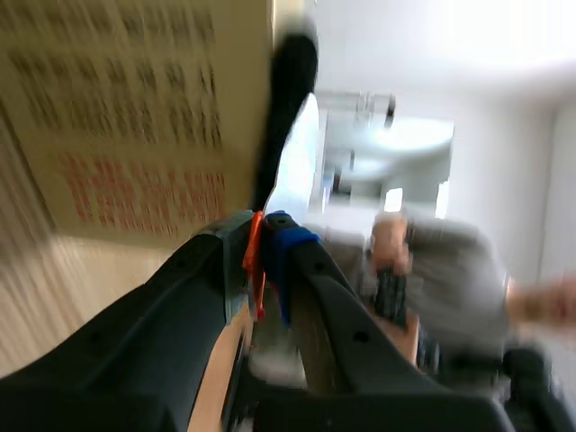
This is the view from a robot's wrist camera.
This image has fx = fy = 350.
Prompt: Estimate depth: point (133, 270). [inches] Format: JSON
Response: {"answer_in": 9.7}

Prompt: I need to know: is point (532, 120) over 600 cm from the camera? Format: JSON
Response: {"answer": false}

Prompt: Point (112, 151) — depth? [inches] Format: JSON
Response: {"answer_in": 5.3}

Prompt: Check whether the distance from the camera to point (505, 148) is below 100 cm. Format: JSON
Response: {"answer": false}

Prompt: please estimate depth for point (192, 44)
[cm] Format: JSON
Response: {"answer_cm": 10.6}

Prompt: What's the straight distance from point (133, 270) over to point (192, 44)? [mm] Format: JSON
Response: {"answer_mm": 187}

